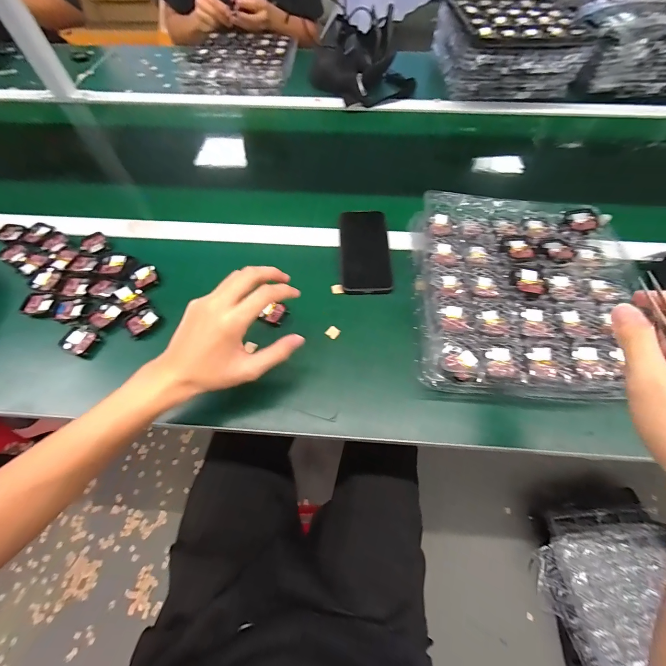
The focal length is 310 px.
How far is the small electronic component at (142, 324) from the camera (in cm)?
44.0
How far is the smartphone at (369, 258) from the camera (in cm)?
48.7
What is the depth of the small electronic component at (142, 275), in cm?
47.3
